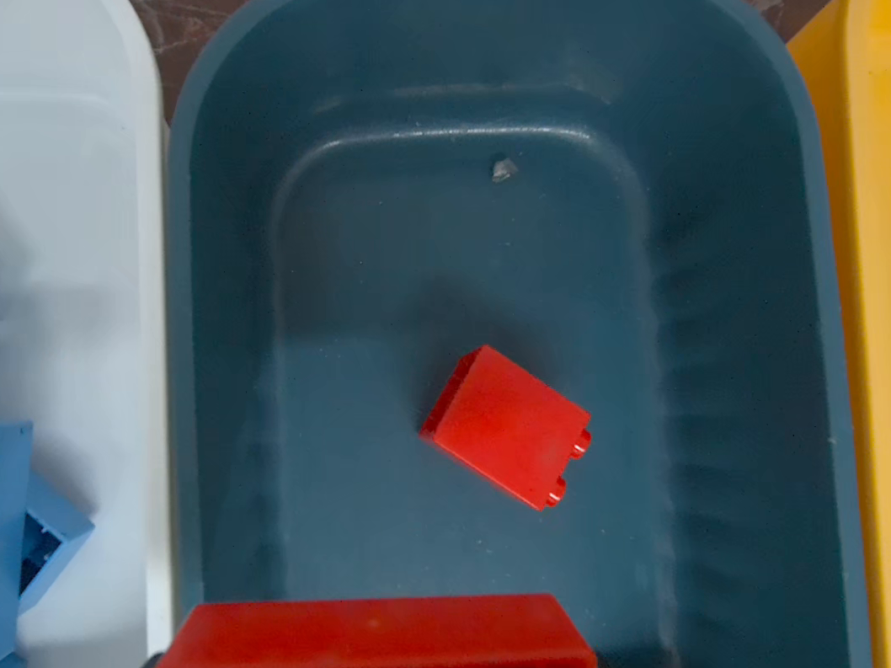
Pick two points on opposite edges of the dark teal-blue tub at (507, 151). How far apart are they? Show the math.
Real size ~ 16.5 cm
Edges: (173, 432), (848, 407)
Apparent size = sqrt((848 - 173)**2 + (432 - 407)**2) = 675 px
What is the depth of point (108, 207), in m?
0.196
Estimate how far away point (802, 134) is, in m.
0.143
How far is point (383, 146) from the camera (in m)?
0.200
